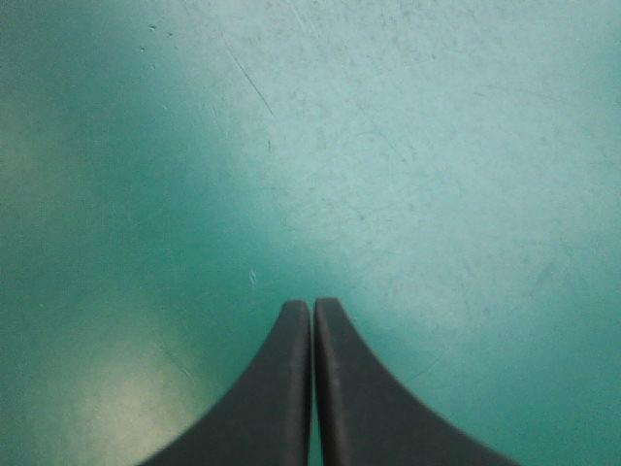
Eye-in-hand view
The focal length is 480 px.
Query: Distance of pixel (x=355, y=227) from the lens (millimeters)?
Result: About 242mm
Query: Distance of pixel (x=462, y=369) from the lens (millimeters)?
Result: About 230mm
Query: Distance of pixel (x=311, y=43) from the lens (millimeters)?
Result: About 257mm
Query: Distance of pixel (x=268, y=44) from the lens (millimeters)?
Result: About 258mm
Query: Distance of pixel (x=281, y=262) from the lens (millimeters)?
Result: About 240mm
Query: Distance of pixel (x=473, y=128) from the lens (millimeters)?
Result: About 247mm
